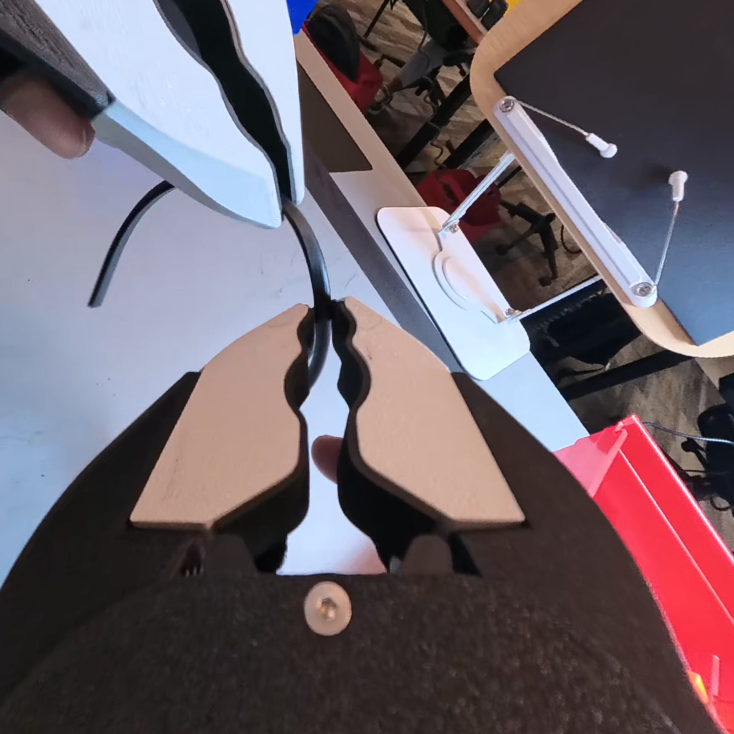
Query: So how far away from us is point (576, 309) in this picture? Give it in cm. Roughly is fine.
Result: 209
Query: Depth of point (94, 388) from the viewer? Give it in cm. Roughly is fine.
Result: 20
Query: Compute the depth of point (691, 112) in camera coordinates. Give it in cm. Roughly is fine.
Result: 31
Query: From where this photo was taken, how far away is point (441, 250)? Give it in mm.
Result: 490
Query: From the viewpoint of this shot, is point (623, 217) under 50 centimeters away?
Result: Yep.
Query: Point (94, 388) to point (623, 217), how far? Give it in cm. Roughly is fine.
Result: 40
